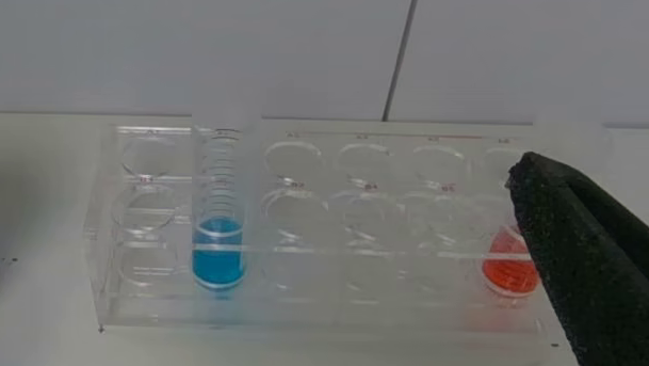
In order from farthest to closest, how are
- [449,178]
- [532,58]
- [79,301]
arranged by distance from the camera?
[532,58], [449,178], [79,301]

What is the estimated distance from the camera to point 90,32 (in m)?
0.418

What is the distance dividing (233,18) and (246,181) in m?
0.109

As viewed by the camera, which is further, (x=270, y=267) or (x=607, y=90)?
(x=607, y=90)

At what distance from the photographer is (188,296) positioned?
37.0 centimetres

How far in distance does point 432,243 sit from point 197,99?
184 millimetres

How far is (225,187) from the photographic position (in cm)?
37.4

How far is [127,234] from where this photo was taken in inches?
13.76

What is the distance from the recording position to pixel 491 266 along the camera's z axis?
36.6 cm

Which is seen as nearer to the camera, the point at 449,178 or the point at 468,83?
the point at 449,178

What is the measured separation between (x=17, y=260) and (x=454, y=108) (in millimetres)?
304

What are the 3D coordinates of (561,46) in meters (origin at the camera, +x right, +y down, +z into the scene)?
(0.144, -0.085, 0.469)

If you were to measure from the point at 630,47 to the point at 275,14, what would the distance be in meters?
0.226

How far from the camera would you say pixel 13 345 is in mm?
341

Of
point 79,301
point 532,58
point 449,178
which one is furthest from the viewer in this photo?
point 532,58

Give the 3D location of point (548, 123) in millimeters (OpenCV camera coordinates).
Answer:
(150, -41, 517)

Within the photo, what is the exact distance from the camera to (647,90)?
511mm

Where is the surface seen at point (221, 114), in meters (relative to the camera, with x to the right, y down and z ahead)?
(-0.073, -0.048, 0.476)

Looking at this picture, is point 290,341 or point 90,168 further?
point 90,168

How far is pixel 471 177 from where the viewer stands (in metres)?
0.415

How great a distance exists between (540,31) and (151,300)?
28.8cm

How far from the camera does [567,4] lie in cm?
44.6

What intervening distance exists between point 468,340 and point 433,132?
0.157 metres
